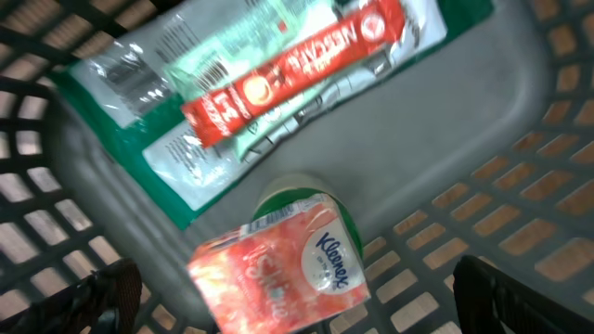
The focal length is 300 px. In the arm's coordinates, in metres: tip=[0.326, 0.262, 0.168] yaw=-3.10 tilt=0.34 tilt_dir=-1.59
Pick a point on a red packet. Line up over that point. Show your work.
Red packet: pixel (354, 38)
Where the gripper would land: (293, 231)
Error right in the image ~ 0.037 m
Error up in the image ~ 0.104 m
Image right, in the arm's axes = (cos(yaw), sin(yaw)) = (cos(-3.10), sin(-3.10)) = (-0.999, -0.042)
Image up, in the arm's axes = (-sin(yaw), cos(yaw)) = (0.042, -0.999)
Move = error right * image right + error up * image up = 0.037 * (-0.999, -0.042) + 0.104 * (0.042, -0.999) = (-0.033, -0.105) m
Goal = tip + move = (0.326, 0.262) + (-0.033, -0.105) = (0.293, 0.157) m
Distance to move = sqrt((-0.033)**2 + (-0.105)**2) = 0.110 m
Lined up before the move (within 0.02 m)? 0.110 >= 0.02, so no
